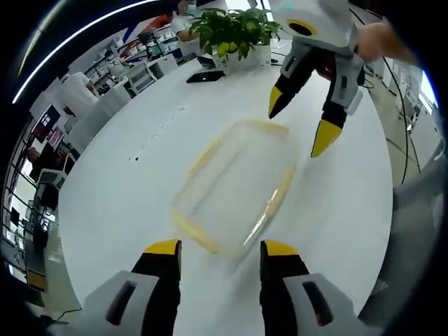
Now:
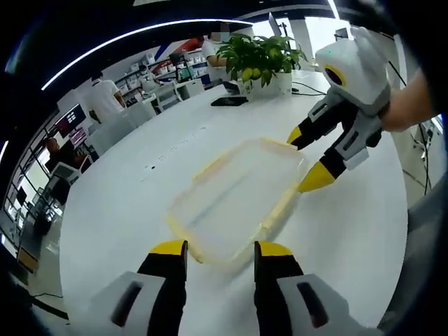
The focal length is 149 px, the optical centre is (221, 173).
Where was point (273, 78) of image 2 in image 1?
[250, 51]
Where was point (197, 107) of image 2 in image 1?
[172, 86]
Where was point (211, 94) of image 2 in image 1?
[185, 70]
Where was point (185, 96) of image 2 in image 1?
[159, 74]
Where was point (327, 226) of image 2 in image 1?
[317, 205]
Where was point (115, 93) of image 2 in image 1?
[86, 84]
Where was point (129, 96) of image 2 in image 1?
[101, 83]
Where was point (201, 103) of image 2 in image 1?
[176, 81]
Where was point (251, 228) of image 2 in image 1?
[246, 212]
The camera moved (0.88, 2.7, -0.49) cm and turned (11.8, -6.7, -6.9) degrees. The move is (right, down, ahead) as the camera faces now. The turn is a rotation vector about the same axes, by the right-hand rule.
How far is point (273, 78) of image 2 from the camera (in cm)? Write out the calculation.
In image 1: (250, 51)
Lens distortion: too large to triangulate
Depth ≈ 49.3 cm
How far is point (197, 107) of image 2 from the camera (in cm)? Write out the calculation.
In image 1: (172, 86)
Lens distortion: too large to triangulate
Depth ≈ 69.1 cm
